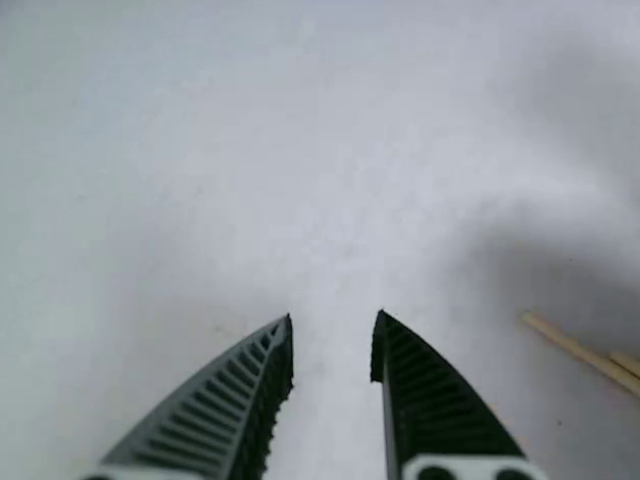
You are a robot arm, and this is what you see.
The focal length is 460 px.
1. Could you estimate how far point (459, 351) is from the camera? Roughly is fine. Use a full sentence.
The photo places point (459, 351) at a depth of 7 inches.
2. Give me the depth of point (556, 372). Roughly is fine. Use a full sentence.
The distance between the camera and point (556, 372) comes out to 7 inches.
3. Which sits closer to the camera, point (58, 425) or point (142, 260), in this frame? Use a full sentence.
Comparing point (58, 425) and point (142, 260), the smaller distance from the camera belongs to point (58, 425).
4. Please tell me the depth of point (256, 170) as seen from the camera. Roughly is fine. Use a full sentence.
From the lens, point (256, 170) is about 9 inches away.
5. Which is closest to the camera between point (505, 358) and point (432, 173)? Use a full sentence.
Of point (505, 358) and point (432, 173), nearest the camera position is point (505, 358).
